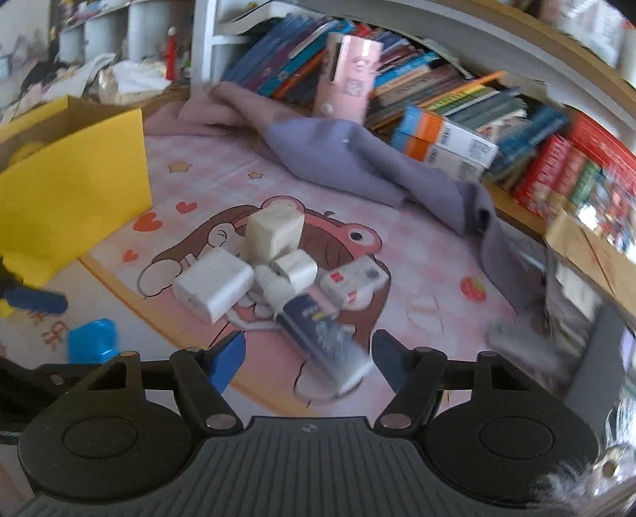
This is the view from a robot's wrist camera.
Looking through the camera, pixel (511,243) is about 34.1 cm away.
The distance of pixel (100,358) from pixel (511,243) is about 47.1 cm.
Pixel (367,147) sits 36.0 cm from the camera.
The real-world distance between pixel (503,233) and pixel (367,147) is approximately 21.3 cm.
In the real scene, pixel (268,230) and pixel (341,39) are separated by 31.4 cm, point to point.
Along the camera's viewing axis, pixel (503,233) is 32.5 cm out.
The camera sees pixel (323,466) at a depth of 4.4 cm.
